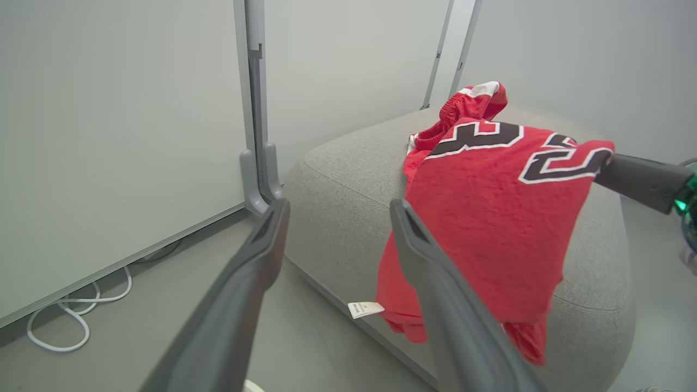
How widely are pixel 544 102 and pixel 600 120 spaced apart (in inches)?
8.28

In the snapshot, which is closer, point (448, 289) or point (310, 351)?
point (448, 289)

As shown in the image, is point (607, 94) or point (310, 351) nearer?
point (310, 351)

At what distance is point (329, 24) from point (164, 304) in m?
0.84

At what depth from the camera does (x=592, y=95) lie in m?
0.99

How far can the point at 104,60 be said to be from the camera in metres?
0.42

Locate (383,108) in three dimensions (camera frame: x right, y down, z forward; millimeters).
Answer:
(155, -358, 1194)

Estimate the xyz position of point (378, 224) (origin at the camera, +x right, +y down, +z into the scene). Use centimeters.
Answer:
(4.3, 5.3, 39.1)

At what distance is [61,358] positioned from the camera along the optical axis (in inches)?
17.96

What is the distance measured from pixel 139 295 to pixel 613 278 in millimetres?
856

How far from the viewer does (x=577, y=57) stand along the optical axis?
3.226 ft

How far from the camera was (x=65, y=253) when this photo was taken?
479 mm

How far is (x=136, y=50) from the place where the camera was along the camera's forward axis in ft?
1.49

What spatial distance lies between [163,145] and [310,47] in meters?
0.46

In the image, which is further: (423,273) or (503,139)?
(503,139)

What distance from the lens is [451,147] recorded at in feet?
0.65

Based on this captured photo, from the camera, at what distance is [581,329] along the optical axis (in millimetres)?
271
